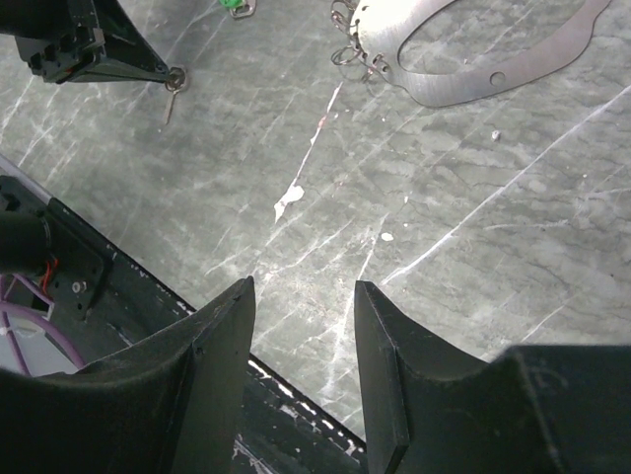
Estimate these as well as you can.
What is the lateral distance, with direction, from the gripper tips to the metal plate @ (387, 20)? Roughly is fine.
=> right 5 cm
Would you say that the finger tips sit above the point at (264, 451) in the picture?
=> yes
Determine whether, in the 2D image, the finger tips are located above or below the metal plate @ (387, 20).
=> below
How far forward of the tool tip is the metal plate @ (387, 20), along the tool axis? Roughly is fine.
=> about 23 cm
